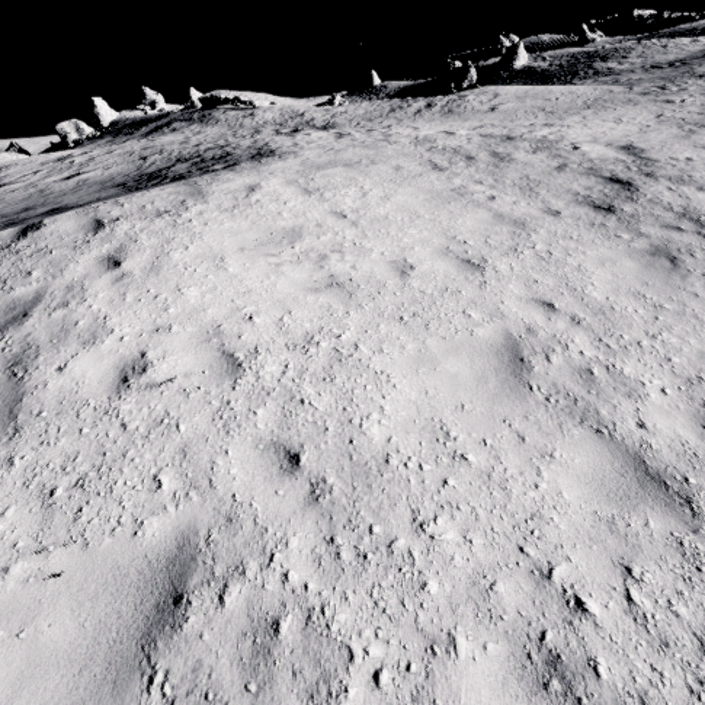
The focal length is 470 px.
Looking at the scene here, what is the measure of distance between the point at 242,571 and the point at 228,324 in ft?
9.75

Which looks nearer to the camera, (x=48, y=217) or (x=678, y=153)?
(x=48, y=217)

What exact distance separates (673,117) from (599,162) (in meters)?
7.94

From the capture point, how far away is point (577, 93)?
26.8 metres

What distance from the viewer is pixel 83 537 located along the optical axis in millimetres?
3452

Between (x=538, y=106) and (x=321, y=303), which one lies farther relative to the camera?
(x=538, y=106)

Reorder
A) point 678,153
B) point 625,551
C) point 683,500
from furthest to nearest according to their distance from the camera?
point 678,153 → point 683,500 → point 625,551

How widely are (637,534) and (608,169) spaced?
11.2 meters

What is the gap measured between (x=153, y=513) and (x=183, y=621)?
2.96 ft

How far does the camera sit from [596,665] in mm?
2933

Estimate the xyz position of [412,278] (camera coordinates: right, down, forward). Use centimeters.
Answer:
(84, -107, 682)

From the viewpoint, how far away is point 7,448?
4.04m

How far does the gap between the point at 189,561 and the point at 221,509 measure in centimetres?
45

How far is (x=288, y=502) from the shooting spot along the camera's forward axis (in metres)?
3.73

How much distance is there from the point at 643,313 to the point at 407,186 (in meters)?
5.79

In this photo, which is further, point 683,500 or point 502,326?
point 502,326

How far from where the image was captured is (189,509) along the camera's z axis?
3.66m

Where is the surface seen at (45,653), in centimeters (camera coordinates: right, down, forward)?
(-198, 193, 287)

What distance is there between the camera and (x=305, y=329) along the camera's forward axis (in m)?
5.60

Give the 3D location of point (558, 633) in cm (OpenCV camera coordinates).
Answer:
(133, 182, 306)

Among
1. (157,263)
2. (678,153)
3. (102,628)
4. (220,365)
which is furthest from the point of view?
(678,153)

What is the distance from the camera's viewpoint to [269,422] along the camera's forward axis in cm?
436

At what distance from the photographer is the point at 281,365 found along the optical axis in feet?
16.3
